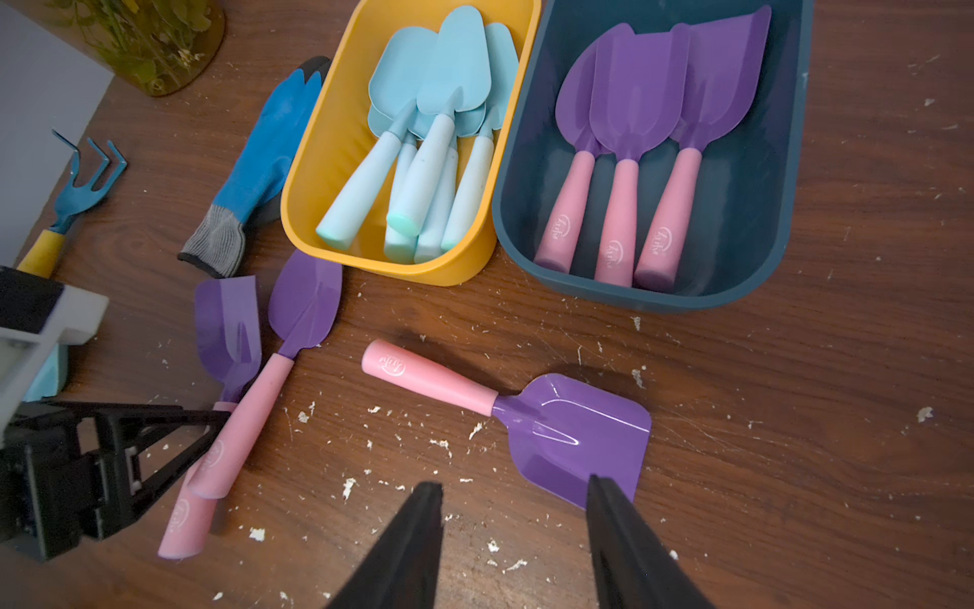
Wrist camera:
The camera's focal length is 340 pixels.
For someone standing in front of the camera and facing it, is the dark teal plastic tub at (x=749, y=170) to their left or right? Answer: left
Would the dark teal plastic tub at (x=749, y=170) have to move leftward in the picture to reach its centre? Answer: yes
